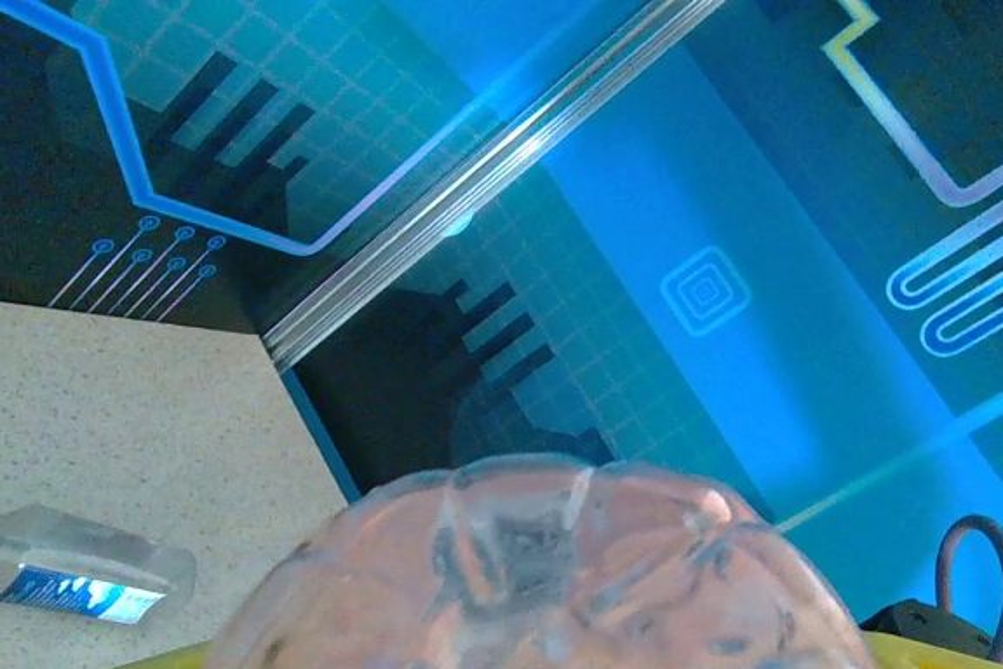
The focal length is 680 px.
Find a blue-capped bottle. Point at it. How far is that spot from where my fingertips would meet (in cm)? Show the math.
Where the fingertips would meet: pixel (566, 666), depth ≈ 9.3 cm
Blue-capped bottle: pixel (63, 561), depth ≈ 43.6 cm
Forward = object depth - fingertip depth = 43.6 - 9.3 = 34.3 cm
Right of the fingertips ≈ -32.3 cm
Down from the fingertips ≈ 6.0 cm
Total distance = sqrt(forward^2 + right^2 + down^2) = sqrt(34.3^2 + (-32.3)^2 + 6.0^2) = 47.5 cm
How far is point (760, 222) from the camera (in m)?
0.68
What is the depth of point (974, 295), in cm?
61.2
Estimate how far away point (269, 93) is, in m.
0.54
